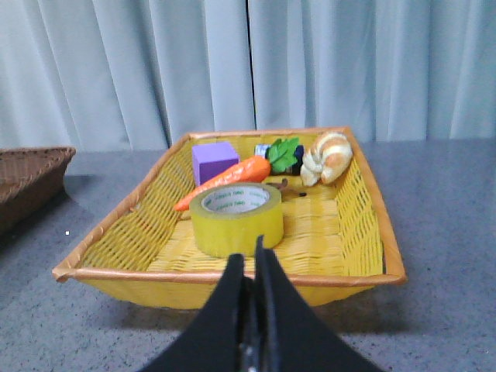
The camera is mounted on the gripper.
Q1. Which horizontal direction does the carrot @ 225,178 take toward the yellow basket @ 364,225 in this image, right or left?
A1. Right

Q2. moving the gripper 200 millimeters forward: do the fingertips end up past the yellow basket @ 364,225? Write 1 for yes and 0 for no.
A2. 0

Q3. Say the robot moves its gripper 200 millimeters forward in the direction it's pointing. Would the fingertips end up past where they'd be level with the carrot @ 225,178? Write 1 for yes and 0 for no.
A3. 0

